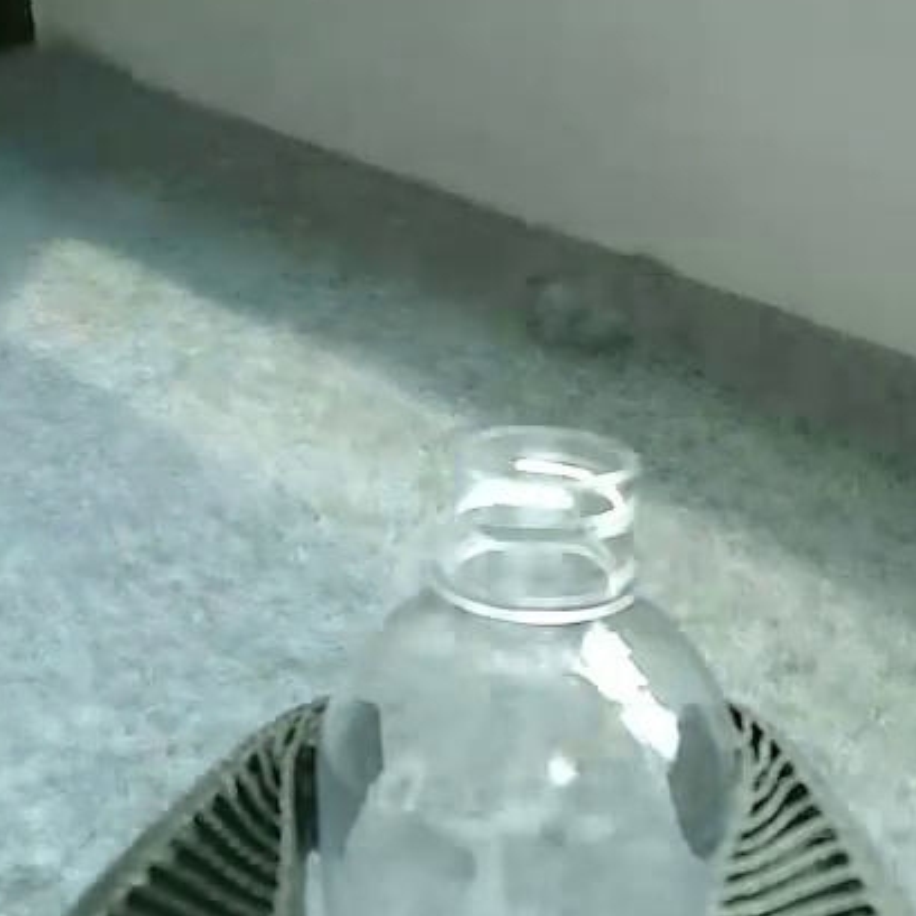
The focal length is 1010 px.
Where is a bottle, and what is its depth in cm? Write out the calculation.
Location: (522, 758)
Edge pixels: (321, 742), (729, 750)
Size in the image = sqrt((729 - 321)**2 + (750 - 742)**2) = 408 px
Actual size ~ 4.5 cm
Distance from the camera = focal length * actual size / size in the image = 1010 * 4.5 / 408 = 11.1 cm
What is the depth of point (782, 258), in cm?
43.2
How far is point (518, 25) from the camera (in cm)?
45.0
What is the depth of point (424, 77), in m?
0.489
